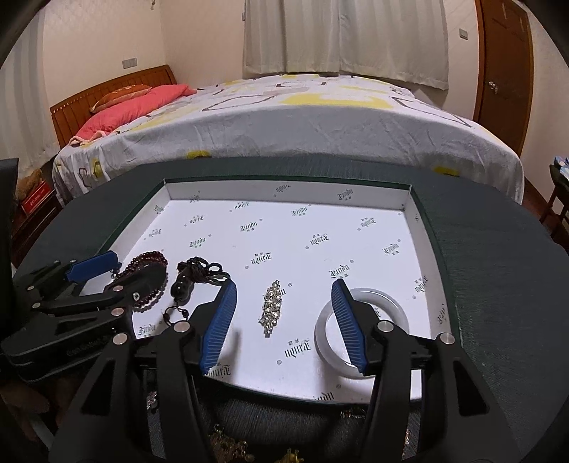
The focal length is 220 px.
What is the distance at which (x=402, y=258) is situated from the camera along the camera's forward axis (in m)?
0.184

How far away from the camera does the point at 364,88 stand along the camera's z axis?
2.283ft

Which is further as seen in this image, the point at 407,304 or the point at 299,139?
the point at 299,139

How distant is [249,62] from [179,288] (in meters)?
1.899

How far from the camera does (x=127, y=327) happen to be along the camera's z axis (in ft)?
0.251

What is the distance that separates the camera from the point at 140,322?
15.2 cm

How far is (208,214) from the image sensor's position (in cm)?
25.8

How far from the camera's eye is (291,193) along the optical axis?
25.3 centimetres

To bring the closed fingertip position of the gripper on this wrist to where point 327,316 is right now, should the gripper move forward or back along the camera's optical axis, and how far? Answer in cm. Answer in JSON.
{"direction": "forward", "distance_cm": 1.9}

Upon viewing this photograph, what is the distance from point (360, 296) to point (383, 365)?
0.106 m

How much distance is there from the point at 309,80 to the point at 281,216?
3.788 ft

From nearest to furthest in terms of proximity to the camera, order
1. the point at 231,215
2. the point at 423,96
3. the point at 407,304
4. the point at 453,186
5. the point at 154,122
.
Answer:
the point at 407,304 → the point at 231,215 → the point at 453,186 → the point at 154,122 → the point at 423,96

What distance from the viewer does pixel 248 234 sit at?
8.90 inches

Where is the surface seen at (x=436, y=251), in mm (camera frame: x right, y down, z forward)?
(125, 18, 149)

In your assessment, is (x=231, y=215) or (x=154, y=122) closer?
(x=231, y=215)

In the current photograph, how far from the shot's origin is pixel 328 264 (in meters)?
0.189

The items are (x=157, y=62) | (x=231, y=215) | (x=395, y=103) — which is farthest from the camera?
(x=157, y=62)

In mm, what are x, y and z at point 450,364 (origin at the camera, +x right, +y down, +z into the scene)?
(56, 45, 47)

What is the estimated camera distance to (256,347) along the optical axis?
0.139 metres

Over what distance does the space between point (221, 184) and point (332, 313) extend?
20.0 centimetres

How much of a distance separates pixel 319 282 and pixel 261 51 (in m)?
1.856

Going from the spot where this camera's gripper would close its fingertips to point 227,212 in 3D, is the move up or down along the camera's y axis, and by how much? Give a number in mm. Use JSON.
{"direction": "up", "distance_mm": 58}

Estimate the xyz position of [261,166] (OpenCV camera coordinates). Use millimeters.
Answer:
(-42, -114, 385)

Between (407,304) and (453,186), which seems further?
(453,186)

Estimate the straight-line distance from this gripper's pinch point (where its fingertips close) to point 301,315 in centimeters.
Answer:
4.1

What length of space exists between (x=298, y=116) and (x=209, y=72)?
5.971 feet

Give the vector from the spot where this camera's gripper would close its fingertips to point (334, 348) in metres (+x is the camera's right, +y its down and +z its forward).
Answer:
(0.033, 0.045, 0.003)
